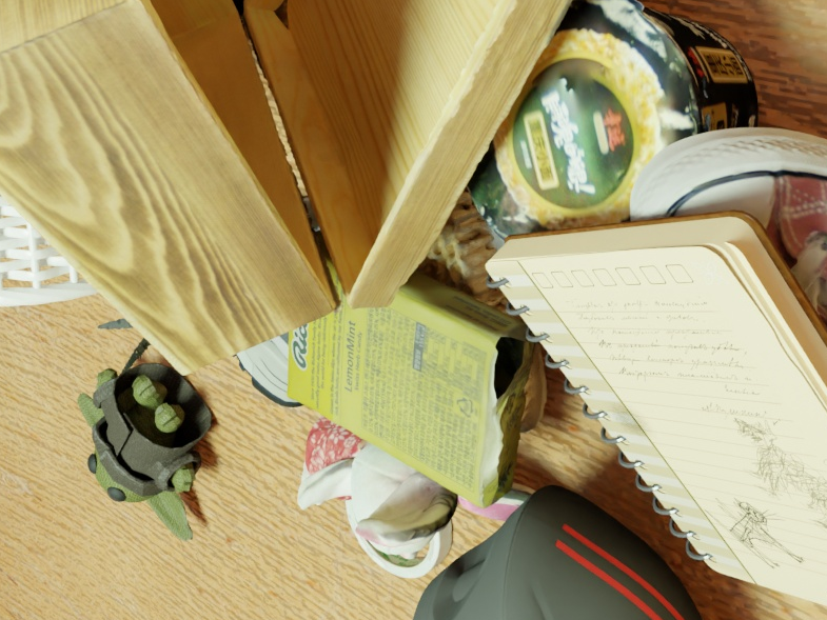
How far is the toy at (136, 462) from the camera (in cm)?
89.0
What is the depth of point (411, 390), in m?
0.578
